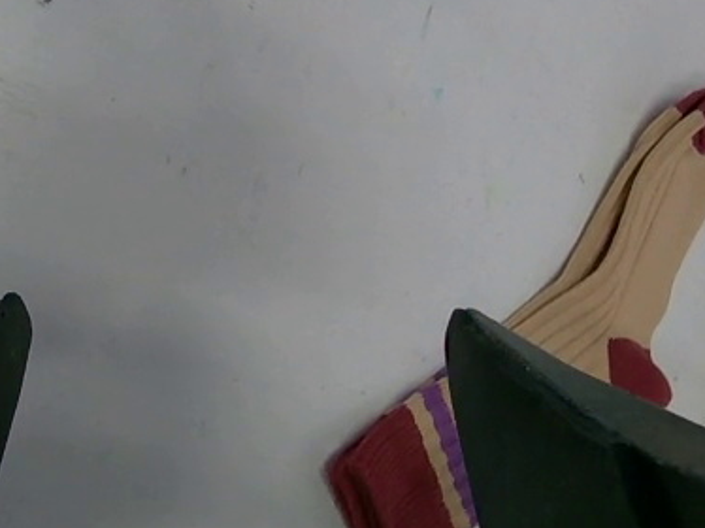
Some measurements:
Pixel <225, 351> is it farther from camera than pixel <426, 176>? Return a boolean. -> false
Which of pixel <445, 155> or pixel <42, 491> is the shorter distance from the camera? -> pixel <42, 491>
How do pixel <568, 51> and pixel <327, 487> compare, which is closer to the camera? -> pixel <327, 487>
